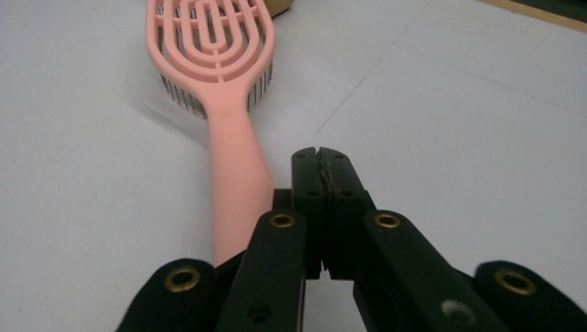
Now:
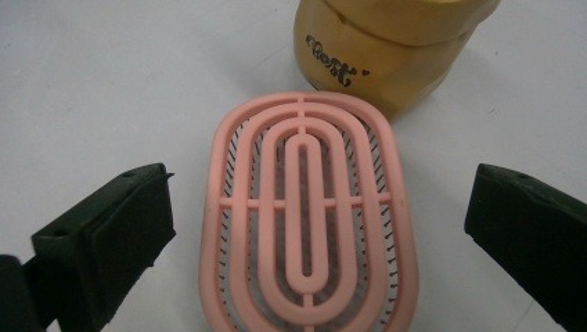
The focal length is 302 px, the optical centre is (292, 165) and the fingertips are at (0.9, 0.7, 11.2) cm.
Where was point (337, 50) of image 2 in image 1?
out of view
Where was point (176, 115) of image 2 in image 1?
[116, 26]
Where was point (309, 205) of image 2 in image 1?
[211, 19]
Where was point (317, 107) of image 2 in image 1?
out of view
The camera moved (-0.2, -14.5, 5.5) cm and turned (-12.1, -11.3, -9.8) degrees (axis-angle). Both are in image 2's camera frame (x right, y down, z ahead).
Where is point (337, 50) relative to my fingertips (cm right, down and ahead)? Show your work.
Match in image 1: out of view, so can't triangulate
Depth by eye ≈ 13.0 cm
Right of the camera = (x − centre x) × depth ÷ focal length = (337 − 292) × 13.0 ÷ 302 = 1.9 cm
Down from the camera = (y − centre y) × depth ÷ focal length = (50 − 165) × 13.0 ÷ 302 = -5.0 cm
From the fingertips = (right, down, depth) − fingertips = (1.9, -5.0, 13.0) − (0.9, 0.7, 11.2) = (1.0, -5.7, 1.8) cm
Would closing now pinch that exact spot? no
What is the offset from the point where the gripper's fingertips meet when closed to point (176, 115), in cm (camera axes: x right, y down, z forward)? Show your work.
Match in image 1: (116, 26)
Lens distortion: small
Without the rotation = (116, 26) rotated by (12.1, 11.3, 9.8) degrees = (202, -69)
Shift in y = -69 − 115 = -184 px
Pixels from centre = -69 − 165 = -234 px
Depth = (focal length × move down − pixels from centre × move ahead) ÷ shift = (302 × (-14.5) − (-234) × 5.5) ÷ (-184) = (-4379 − (-1287)) ÷ (-184) = -3092 ÷ (-184) = 16.8 cm
Right of the camera = (x − centre x) × depth ÷ focal length = (176 − 292) × 16.8 ÷ 302 = -6.5 cm
Down from the camera = (y − centre y) × depth ÷ focal length = (115 − 165) × 16.8 ÷ 302 = -2.8 cm
From the fingertips = (right, down, depth) − fingertips = (-6.5, -2.8, 16.8) − (0.9, 0.7, 11.2) = (-7.4, -3.5, 5.6) cm
Would closing now pinch that exact spot? no
